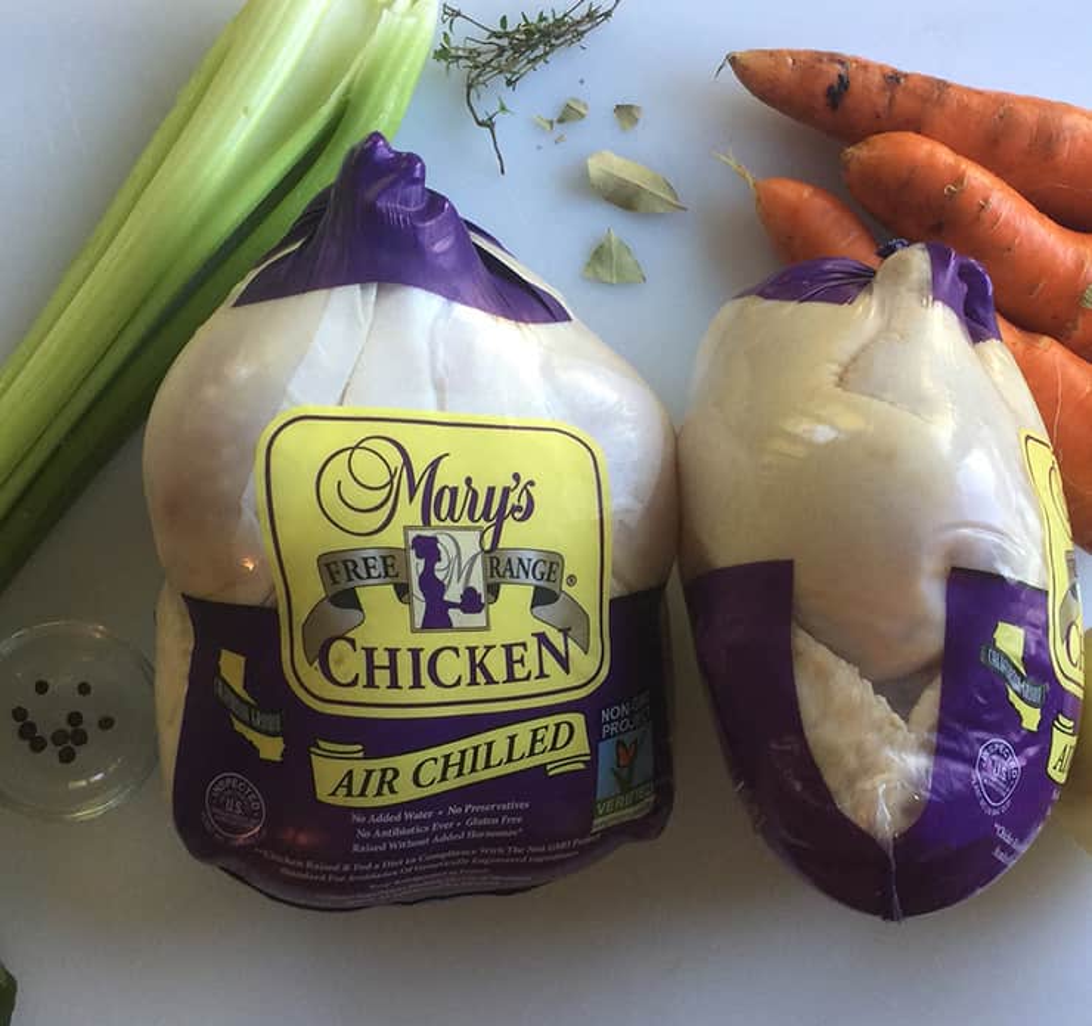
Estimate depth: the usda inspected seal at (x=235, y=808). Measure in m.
0.593 m

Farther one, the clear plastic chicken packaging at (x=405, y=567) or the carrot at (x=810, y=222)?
The carrot

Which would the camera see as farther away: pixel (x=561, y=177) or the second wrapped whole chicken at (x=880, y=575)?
Pixel (x=561, y=177)

